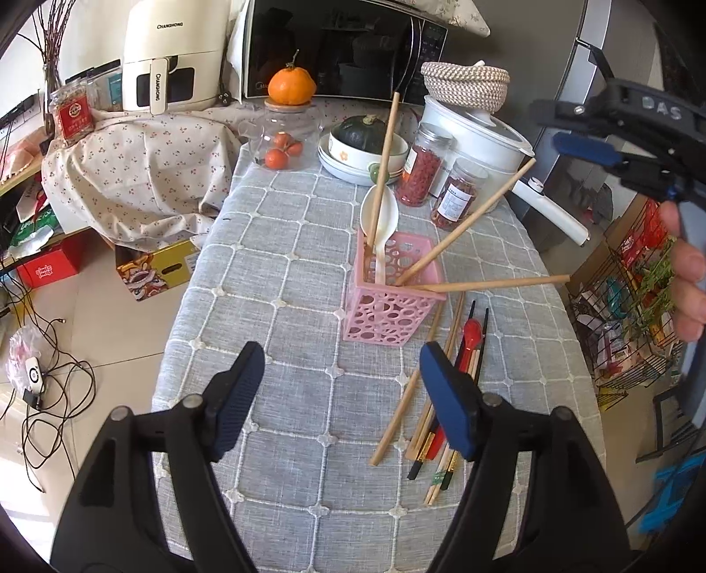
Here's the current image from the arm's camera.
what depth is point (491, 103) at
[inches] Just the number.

13.9

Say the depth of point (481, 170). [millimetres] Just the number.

368

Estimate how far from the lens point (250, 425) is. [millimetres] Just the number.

208

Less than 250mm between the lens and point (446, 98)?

No.

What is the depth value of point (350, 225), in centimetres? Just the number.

40.2

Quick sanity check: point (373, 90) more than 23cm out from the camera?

Yes.

